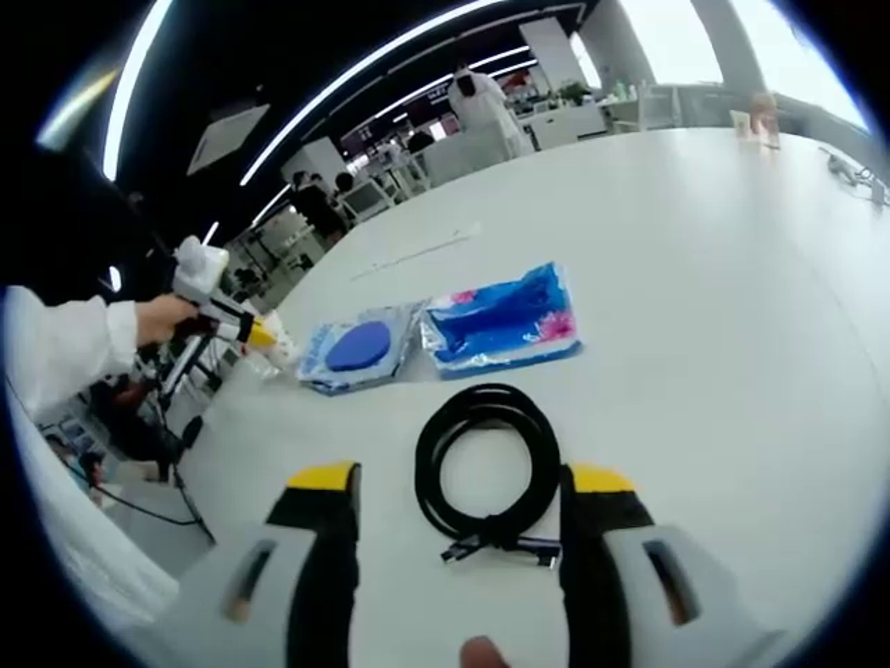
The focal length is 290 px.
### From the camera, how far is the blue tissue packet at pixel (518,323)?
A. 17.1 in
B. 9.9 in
B

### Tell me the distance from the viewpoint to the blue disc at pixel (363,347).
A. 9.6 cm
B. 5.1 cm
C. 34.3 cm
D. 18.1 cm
C

